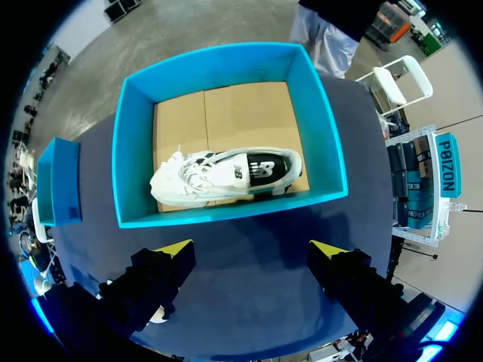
Grasp planning: width of the tongue? Answer in centimeters.
~4.4 cm.
How wide do my fingers need to spread to hold the shoe near (197,179)? Answer in centimeters.
~7.3 cm.
How far does the shoe near (197,179) lie from the point of view of this shot? Answer in centimeters.
~24.6 cm.
What's the distance to the small teal box near (232,64) from the camera position? Answer in centimeters.
~26.0 cm.
